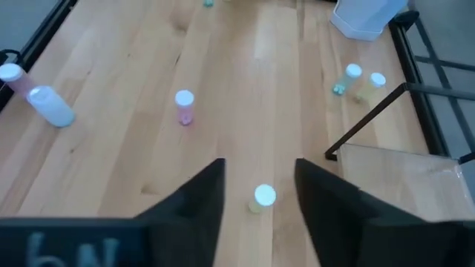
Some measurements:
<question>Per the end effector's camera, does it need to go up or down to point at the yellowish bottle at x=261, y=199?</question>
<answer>down</answer>
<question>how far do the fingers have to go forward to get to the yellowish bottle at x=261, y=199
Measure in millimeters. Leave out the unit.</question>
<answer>150</answer>
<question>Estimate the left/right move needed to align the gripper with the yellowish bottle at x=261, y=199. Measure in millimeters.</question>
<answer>right by 19</answer>
